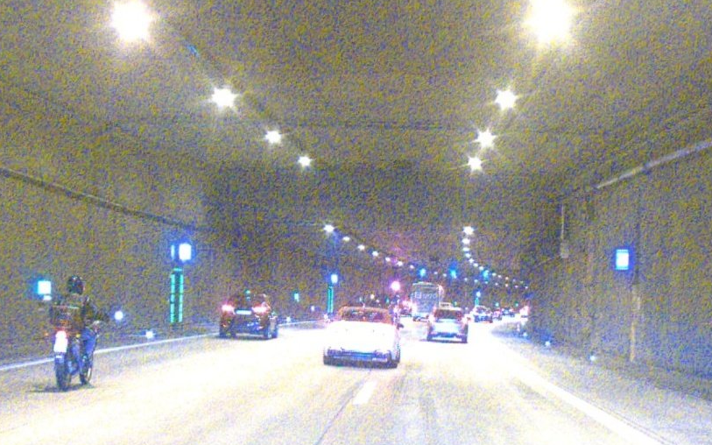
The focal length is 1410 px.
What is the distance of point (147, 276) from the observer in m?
50.1

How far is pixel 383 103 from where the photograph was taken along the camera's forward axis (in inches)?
1437

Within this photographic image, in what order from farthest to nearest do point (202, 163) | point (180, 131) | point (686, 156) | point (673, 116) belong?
point (202, 163) → point (180, 131) → point (686, 156) → point (673, 116)

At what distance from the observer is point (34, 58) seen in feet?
97.1

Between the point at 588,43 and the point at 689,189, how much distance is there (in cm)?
948

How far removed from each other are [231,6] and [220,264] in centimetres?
4383

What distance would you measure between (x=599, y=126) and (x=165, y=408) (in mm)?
24075

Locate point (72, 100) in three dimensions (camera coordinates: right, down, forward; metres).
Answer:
(-7.10, -2.92, 36.43)

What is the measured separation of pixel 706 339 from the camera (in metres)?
31.5

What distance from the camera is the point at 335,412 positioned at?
782 inches

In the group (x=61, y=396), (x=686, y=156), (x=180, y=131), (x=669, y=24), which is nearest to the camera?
(x=61, y=396)

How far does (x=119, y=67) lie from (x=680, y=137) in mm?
13920

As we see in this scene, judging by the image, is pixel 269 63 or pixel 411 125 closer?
pixel 269 63

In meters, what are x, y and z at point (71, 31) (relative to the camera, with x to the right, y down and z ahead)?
(-5.05, -3.22, 25.93)

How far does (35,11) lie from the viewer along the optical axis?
23792 mm

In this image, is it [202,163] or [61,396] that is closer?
[61,396]

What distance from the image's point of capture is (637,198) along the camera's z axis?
41757mm

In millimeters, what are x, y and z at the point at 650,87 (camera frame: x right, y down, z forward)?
(6624, -2900, 31595)

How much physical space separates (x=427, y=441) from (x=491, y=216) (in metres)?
49.9

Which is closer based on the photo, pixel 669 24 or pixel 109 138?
pixel 669 24

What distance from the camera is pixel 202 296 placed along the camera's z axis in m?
61.7

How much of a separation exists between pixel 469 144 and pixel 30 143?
707 inches

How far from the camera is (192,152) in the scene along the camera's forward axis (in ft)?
178
